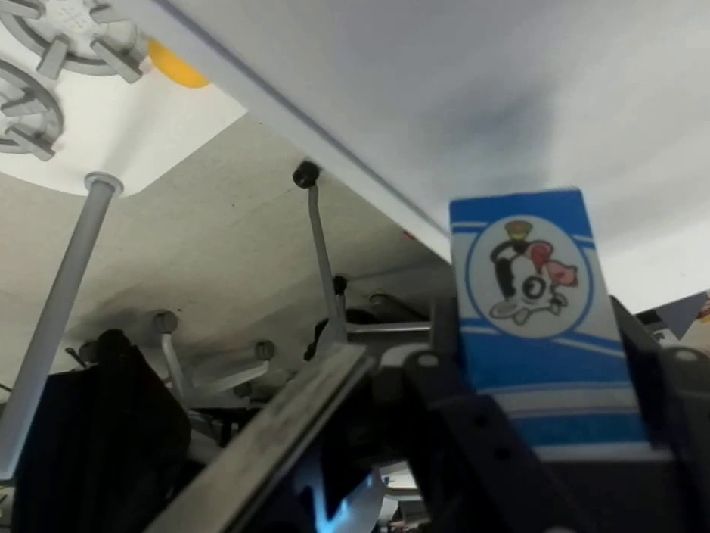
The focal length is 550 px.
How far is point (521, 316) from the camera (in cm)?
13.8
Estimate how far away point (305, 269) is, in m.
1.62
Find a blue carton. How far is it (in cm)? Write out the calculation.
Location: (544, 356)
Edge pixels: (461, 347), (612, 309)
Size in the image = √((612 − 461)² + (347 − 309)²) = 156 px
Actual size ≈ 3.8 cm
Distance from the camera = focal length × actual size ÷ size in the image = 550 × 3.8 ÷ 156 = 13.4 cm
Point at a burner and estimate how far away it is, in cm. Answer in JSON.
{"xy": [3, 108], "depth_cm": 57.1}
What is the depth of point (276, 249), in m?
1.53
